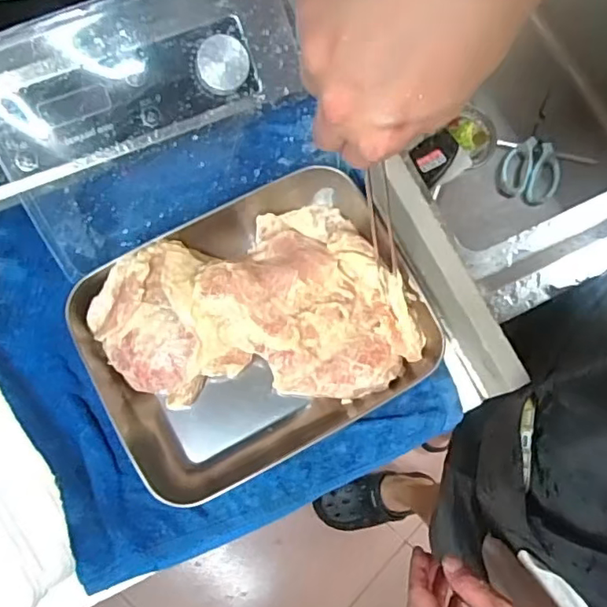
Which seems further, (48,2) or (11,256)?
(11,256)

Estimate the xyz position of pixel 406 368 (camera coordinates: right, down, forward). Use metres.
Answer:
(0.085, 0.054, 0.464)

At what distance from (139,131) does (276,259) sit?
0.470 ft

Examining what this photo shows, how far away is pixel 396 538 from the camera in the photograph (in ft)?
3.98

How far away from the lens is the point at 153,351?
0.42 meters

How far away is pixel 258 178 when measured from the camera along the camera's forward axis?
47.3cm

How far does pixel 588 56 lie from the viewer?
0.88 meters

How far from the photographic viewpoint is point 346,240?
460mm

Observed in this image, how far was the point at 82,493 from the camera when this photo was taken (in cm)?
43.3

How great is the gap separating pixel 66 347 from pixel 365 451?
0.26 m

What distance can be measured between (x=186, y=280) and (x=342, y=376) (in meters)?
0.14

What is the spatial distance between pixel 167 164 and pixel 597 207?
416mm

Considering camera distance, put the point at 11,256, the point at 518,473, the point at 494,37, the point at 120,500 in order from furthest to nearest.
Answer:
1. the point at 11,256
2. the point at 120,500
3. the point at 518,473
4. the point at 494,37

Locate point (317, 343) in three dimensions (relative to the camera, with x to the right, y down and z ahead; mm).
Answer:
(11, 32, 444)

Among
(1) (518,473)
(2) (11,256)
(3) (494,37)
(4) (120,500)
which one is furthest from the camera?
(2) (11,256)

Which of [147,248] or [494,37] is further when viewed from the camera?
[147,248]

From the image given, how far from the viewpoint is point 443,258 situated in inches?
18.17

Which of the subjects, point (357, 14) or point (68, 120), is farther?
point (68, 120)

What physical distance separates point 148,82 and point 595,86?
2.463ft

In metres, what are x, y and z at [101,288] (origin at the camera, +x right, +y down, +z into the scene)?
(-0.160, -0.012, 0.446)

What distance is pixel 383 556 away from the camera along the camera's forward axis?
1.21 meters

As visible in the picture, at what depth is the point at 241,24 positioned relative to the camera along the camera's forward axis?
418mm

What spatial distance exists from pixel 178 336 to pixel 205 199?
0.12 m
